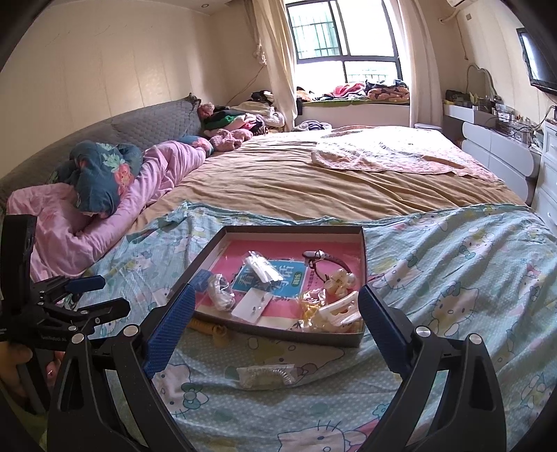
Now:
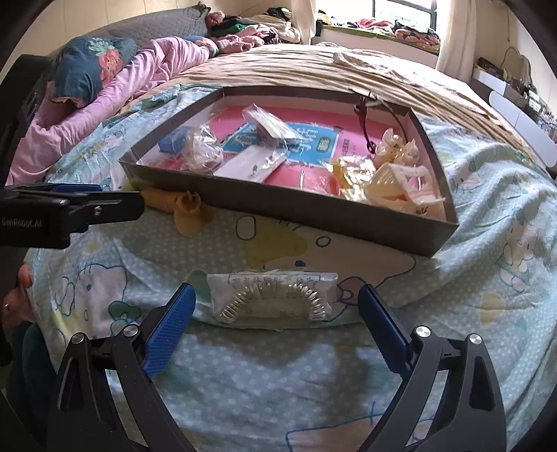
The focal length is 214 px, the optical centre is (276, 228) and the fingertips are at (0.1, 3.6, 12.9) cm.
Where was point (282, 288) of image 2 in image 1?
[270, 372]
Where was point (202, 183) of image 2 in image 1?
[226, 322]
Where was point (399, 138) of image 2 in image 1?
[343, 270]
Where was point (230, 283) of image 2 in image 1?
[248, 371]
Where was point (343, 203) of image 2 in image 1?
[298, 333]
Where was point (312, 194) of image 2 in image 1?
[284, 330]
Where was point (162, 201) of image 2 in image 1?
[204, 328]
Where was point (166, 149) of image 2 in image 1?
[195, 288]
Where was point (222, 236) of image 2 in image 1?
[241, 347]
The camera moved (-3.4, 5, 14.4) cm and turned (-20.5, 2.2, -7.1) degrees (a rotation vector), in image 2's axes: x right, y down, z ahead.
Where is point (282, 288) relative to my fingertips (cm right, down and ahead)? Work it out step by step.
Match in image 1: (270, 372)
Lens distortion: too large to triangulate
Depth ≈ 10.4 cm
Right of the camera = (x − centre x) × depth / focal length = (282 − 276) × 10.4 / 214 = 0.3 cm
Down from the camera = (y − centre y) × depth / focal length = (288 − 228) × 10.4 / 214 = 2.9 cm
From the fingertips = (right, down, depth) − fingertips = (0.3, 2.9, 10.4) − (0.1, 3.6, 12.9) = (0.2, -0.7, -2.5) cm
Would closing now pinch that exact spot? maybe
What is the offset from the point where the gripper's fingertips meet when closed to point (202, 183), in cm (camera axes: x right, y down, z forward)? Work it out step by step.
Match in image 1: (226, 322)
Lens distortion: too large to triangulate
Depth ≈ 14.5 cm
Right of the camera ≈ -5.3 cm
Down from the camera ≈ -3.2 cm
From the fingertips = (right, down, depth) − fingertips = (-5.3, -3.2, 14.5) − (0.1, 3.6, 12.9) = (-5.4, -6.8, 1.6) cm
Would closing now pinch that exact spot? no
